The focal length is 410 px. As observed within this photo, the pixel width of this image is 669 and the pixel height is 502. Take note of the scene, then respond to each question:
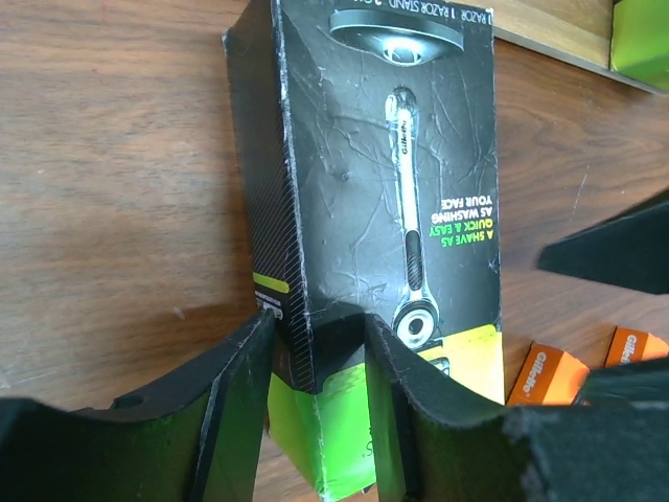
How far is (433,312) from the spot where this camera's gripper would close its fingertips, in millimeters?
48

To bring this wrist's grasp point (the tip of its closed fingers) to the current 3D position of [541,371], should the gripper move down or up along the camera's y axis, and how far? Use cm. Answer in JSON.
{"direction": "down", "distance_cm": 5.2}

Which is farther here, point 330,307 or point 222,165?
point 222,165

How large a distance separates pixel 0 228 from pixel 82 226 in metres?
0.023

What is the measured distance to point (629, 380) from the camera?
13.8cm

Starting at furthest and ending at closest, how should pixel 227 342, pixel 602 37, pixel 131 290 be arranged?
1. pixel 602 37
2. pixel 131 290
3. pixel 227 342

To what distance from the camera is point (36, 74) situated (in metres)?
0.138

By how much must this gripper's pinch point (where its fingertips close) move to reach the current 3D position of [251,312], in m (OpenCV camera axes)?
(-0.032, 0.001, 0.033)

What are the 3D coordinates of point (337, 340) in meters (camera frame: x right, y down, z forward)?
(-0.001, 0.030, 0.142)

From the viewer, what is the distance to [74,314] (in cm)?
14.8

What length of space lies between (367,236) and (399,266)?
0.061 feet

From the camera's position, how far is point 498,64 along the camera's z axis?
0.800 ft

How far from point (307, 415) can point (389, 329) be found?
4.6 centimetres

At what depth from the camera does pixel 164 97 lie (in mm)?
157

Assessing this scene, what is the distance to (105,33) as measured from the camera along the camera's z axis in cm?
14.6

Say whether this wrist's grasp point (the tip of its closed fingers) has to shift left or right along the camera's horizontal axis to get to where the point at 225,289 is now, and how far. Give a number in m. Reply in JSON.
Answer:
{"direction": "left", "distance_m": 0.042}

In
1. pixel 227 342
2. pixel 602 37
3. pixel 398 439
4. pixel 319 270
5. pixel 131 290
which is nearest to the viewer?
pixel 398 439

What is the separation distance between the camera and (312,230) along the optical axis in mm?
134

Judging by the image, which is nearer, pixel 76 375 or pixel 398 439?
pixel 398 439

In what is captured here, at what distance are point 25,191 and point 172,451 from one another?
0.129 meters

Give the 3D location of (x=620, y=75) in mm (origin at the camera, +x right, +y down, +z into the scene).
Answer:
(199, -127, 287)

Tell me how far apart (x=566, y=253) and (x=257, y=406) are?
180 mm

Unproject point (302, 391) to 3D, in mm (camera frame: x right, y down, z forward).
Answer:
(-14, 48, 142)

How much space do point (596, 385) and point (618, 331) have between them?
9.19 inches

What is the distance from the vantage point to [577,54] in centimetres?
26.0

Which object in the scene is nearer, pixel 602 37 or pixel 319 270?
pixel 319 270

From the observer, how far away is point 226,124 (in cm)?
17.0
